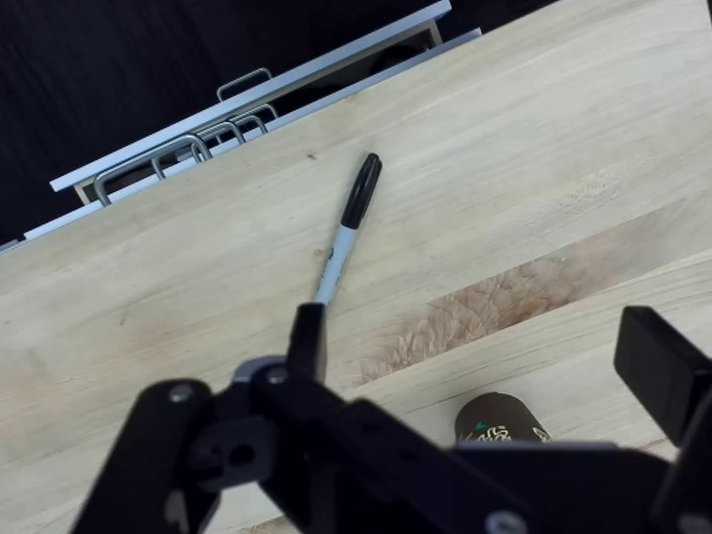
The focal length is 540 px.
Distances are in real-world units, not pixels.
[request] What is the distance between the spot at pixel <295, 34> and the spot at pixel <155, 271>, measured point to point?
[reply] My estimate is 891 millimeters.
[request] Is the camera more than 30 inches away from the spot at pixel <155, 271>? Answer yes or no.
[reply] no
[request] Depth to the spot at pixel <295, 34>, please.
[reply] Close to 1131 millimeters.
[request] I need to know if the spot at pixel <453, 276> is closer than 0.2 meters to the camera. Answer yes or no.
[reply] no
